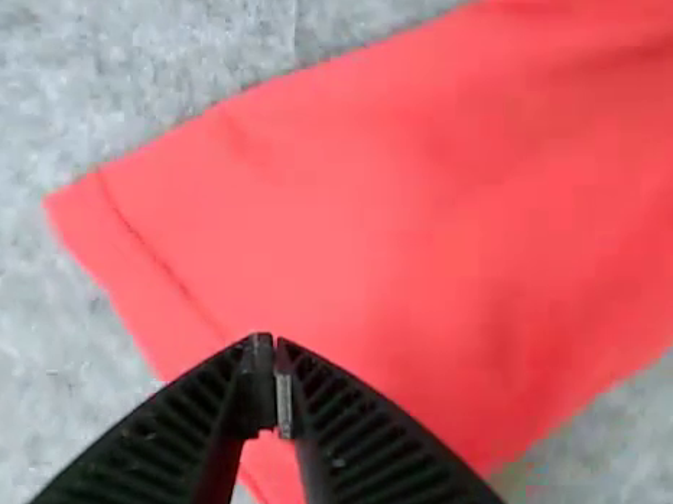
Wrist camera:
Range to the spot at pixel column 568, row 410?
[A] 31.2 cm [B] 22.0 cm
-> B
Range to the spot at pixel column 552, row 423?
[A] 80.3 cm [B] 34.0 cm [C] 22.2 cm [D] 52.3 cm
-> C
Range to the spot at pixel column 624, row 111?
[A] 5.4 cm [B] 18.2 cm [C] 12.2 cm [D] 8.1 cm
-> B
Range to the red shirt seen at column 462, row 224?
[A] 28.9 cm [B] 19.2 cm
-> B
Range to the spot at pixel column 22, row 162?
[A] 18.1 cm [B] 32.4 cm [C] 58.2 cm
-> A
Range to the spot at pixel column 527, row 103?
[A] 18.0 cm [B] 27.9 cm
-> A
